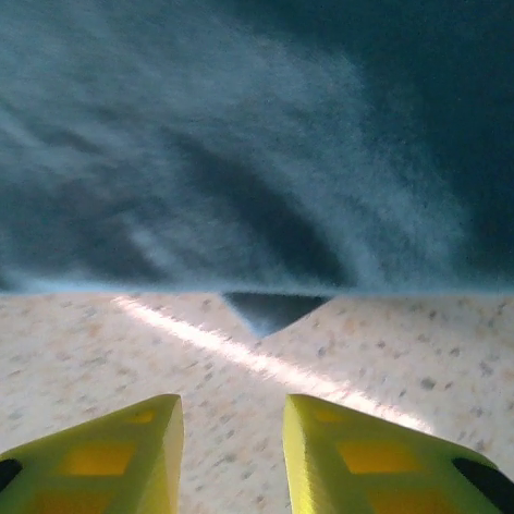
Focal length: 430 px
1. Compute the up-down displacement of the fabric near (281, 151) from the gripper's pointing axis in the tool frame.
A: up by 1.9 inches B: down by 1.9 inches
A
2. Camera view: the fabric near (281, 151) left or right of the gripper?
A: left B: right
B
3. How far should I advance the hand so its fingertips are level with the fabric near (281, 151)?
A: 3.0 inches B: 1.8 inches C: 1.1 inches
B
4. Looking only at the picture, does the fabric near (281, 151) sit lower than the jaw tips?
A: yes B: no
B
